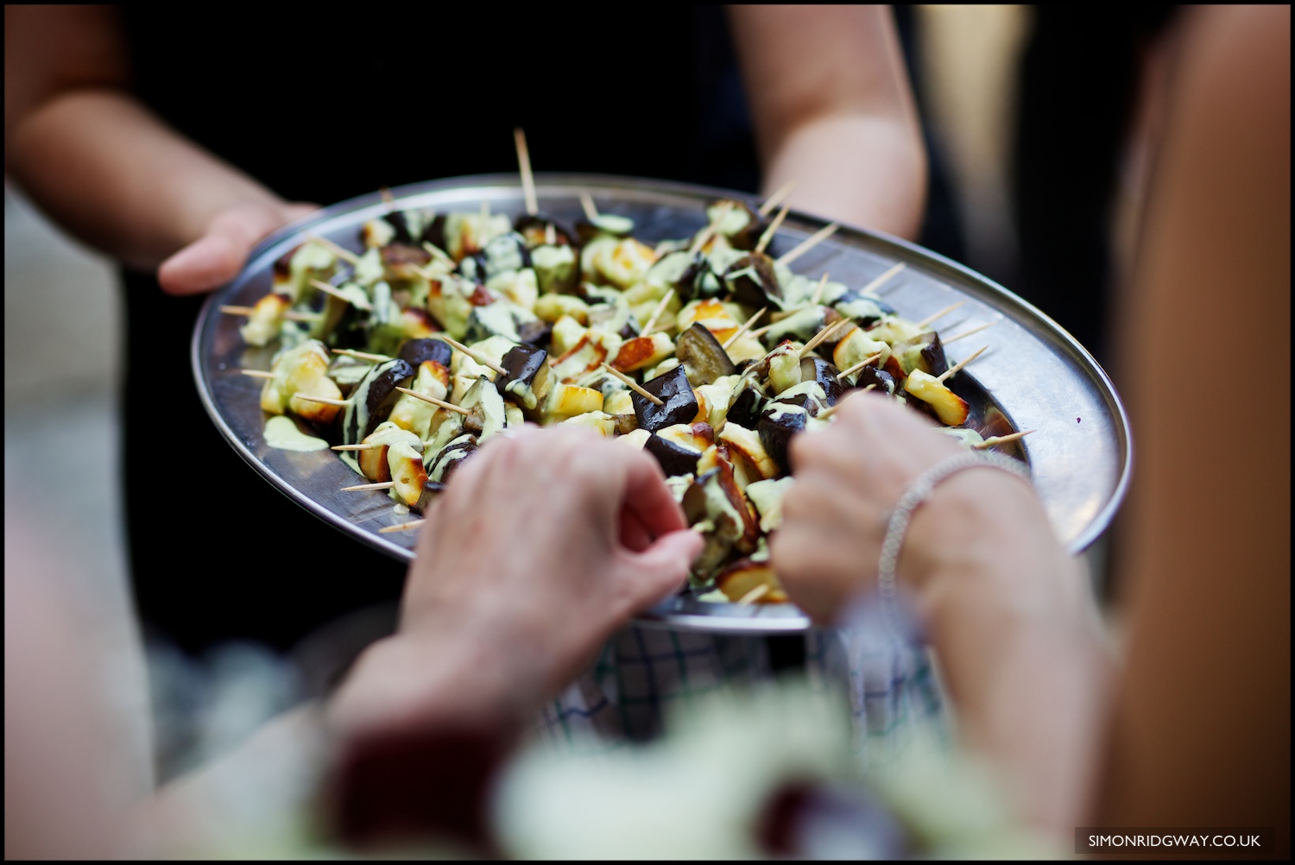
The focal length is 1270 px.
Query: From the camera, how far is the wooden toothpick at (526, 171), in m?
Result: About 0.674 meters
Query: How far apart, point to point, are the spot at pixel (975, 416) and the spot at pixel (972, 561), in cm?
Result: About 19.1 centimeters
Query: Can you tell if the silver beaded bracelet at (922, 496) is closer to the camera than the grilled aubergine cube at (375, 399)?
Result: Yes
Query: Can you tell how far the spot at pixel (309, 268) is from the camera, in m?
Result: About 0.629 meters
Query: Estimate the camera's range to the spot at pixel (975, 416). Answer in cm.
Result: About 52.3 centimeters
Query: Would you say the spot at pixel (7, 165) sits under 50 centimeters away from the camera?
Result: No
